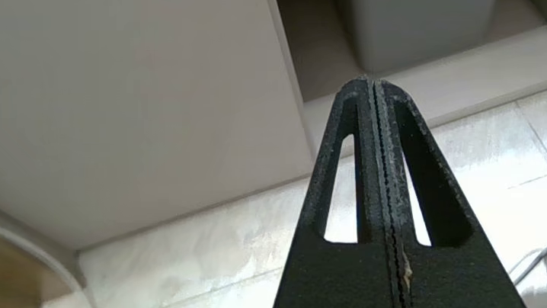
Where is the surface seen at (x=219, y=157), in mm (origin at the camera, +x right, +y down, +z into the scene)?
(-74, 2, 718)

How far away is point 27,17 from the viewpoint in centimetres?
44.9

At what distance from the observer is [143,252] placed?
2.760 ft

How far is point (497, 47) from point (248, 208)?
51.7 cm

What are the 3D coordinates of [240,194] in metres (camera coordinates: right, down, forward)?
(-0.052, 0.063, 0.829)

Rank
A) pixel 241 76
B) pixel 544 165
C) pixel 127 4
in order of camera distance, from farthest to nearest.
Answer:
pixel 544 165 > pixel 241 76 > pixel 127 4

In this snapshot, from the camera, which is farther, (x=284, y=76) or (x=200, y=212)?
(x=200, y=212)

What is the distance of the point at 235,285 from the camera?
0.787 meters

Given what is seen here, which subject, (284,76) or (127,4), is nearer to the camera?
(127,4)

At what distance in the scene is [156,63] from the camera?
0.532 meters

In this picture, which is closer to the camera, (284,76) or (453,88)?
(284,76)

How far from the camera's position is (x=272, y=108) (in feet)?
2.126

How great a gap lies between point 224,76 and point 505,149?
501 millimetres

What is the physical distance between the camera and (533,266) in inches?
27.62

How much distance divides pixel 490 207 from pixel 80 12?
2.070ft

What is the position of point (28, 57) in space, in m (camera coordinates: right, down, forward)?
(-0.227, -0.091, 0.488)

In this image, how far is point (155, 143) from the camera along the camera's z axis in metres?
0.652

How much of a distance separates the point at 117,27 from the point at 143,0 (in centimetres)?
4.0

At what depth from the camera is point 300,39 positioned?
3.033 ft

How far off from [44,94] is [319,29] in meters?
0.536

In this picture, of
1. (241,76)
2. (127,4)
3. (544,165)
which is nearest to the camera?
(127,4)

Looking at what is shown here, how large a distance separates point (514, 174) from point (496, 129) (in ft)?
0.282

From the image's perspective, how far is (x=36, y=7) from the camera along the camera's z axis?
0.442m
